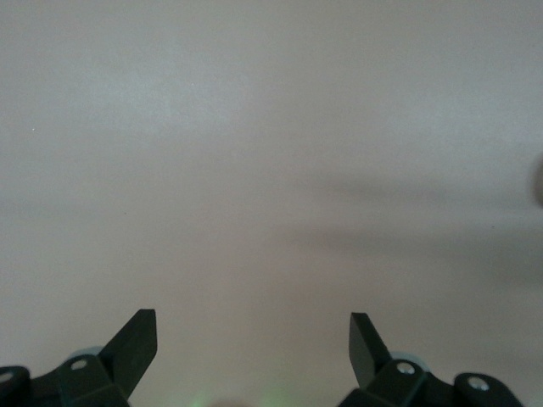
- Determine whether the point at (103, 366) or the point at (526, 38) is closer to the camera.
A. the point at (103, 366) B. the point at (526, 38)
- A.
- Find the distance between the point at (407, 93) and the point at (526, 38).
A. 35.2 centimeters B. 20.9 centimeters
- B.
- camera to the point at (442, 229) distance pls
A. 60.2 centimeters B. 105.8 centimeters
- A.
